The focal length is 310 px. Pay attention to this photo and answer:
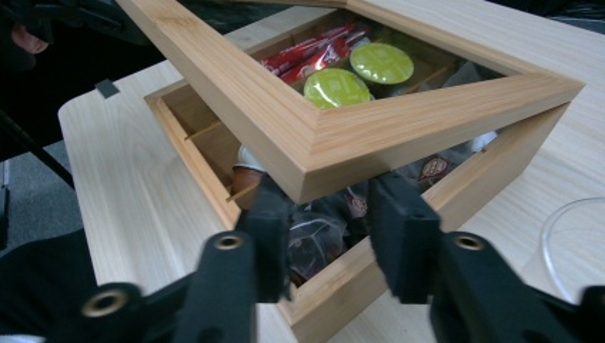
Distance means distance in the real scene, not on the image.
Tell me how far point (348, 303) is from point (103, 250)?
0.694 ft

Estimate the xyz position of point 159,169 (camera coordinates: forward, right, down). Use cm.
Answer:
(31.2, -14.4, -0.2)

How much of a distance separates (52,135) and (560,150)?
128.0cm

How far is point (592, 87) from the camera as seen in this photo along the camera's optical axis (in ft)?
1.047

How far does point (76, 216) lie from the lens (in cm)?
109.6

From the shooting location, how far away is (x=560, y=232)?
0.740ft

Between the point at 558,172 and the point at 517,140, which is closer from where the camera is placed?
the point at 517,140

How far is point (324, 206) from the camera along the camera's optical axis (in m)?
0.185

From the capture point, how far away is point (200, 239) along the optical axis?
255 mm

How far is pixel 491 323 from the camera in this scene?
0.048 m

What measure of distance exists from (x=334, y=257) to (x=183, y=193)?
177 millimetres

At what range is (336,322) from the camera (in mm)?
178

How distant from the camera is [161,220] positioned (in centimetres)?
27.2

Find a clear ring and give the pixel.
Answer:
(570, 242)

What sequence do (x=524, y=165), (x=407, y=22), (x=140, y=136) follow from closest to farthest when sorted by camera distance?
(x=524, y=165)
(x=407, y=22)
(x=140, y=136)

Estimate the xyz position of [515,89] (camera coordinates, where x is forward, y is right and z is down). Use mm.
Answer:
(177, 123, -47)

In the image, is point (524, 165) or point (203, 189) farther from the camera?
point (524, 165)

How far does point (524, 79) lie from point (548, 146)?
121 mm
